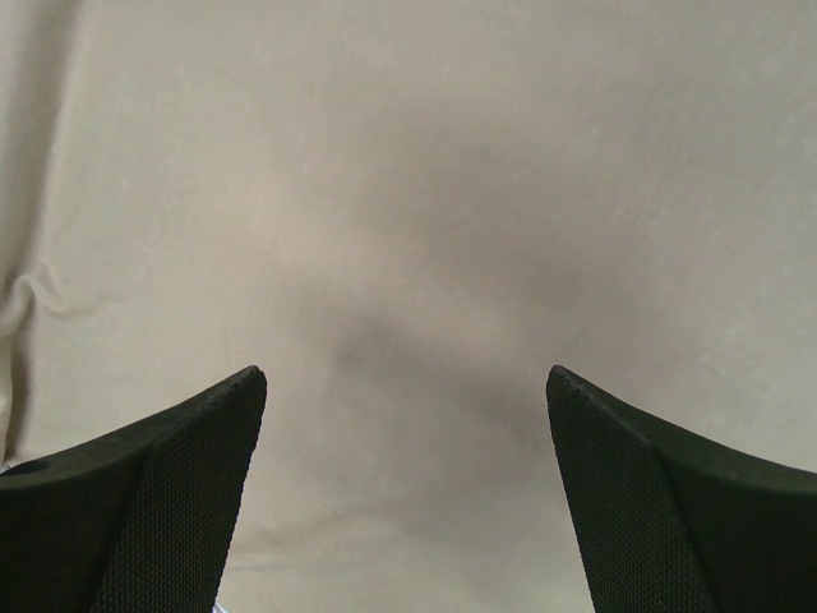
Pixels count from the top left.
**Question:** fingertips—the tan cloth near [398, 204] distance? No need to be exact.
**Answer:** around 0.08 m

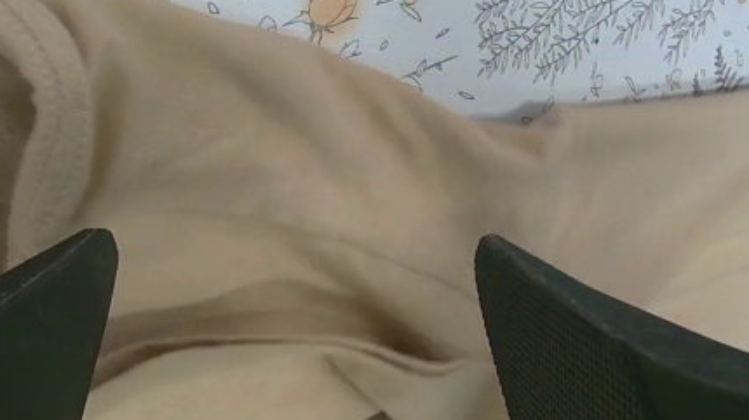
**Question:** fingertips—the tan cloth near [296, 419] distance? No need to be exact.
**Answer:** around 0.11 m

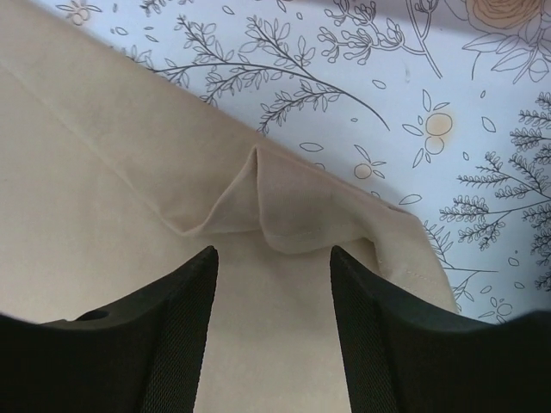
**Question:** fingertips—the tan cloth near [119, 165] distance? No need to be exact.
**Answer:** around 0.09 m

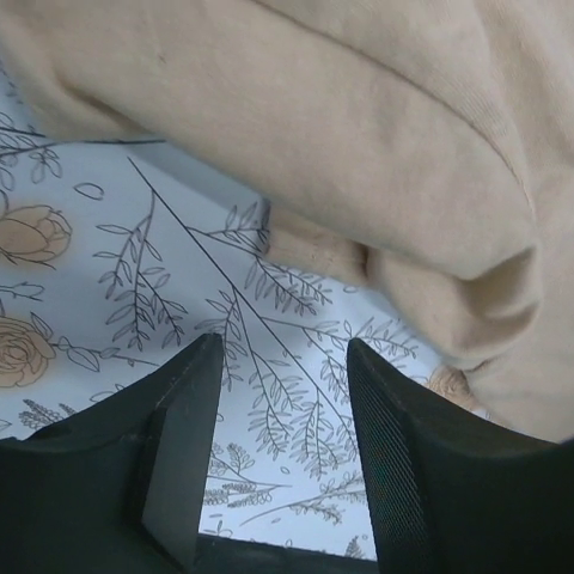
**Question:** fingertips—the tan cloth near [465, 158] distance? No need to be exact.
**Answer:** around 0.08 m

